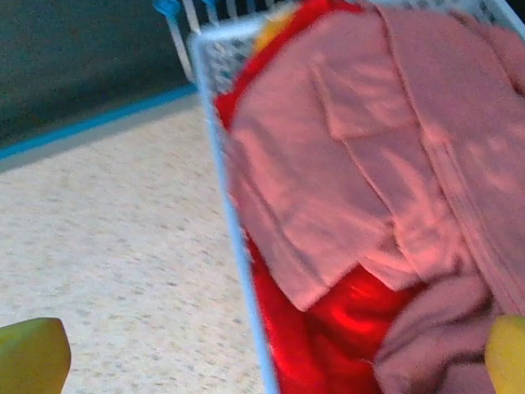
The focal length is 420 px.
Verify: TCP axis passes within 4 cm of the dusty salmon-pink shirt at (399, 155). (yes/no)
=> no
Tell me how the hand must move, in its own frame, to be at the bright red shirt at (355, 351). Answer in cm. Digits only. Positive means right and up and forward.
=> (4.6, -11.6, 10.1)
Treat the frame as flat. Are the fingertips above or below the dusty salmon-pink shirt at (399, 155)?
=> below
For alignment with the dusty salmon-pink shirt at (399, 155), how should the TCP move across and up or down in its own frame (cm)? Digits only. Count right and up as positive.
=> (7.3, -2.3)
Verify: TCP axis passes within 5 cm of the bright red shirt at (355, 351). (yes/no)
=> no
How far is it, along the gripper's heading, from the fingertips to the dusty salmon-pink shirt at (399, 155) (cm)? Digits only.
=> 16.1
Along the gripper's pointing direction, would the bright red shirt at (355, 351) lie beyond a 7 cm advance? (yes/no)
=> yes
